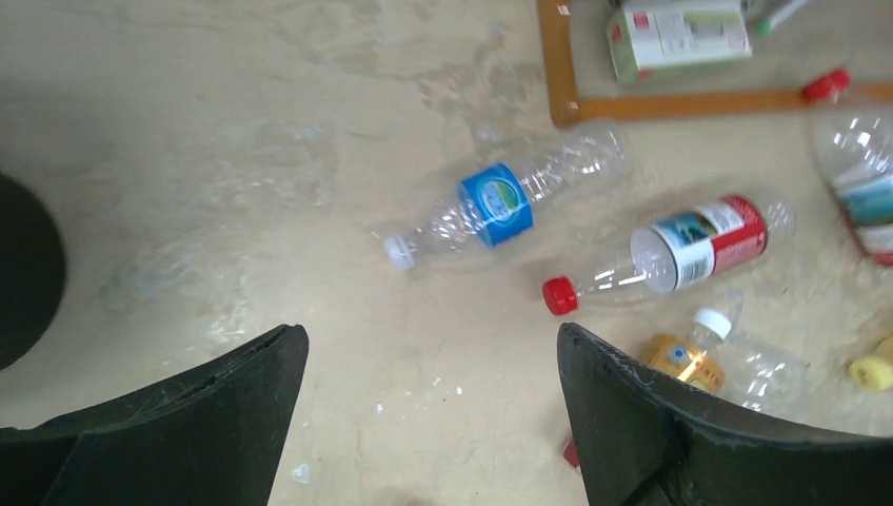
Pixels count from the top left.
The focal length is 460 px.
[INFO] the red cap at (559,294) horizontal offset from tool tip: 0.10 metres right
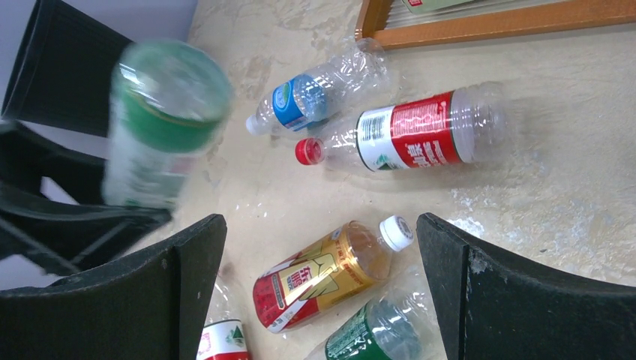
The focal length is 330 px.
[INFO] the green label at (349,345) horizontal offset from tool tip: 0.02 metres right
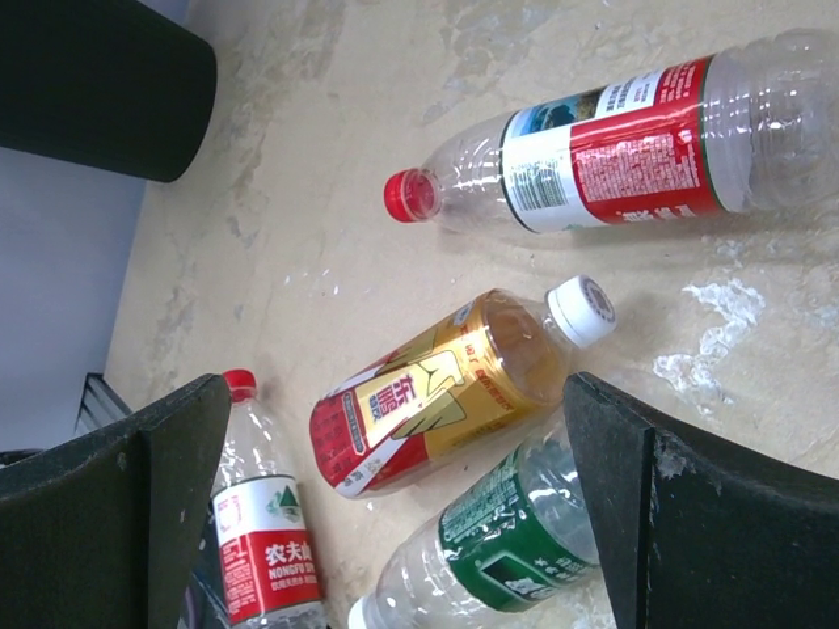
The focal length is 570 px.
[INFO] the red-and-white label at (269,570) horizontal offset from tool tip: 0.09 metres left
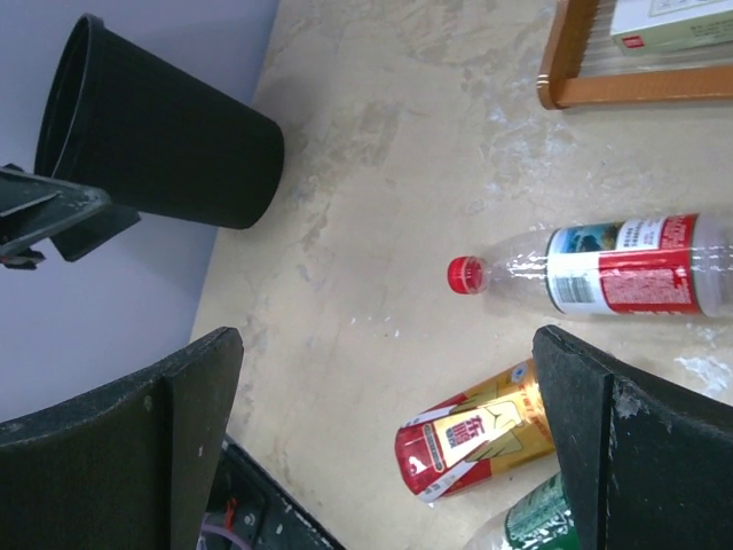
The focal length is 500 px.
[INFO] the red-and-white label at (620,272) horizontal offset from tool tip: 0.14 metres right
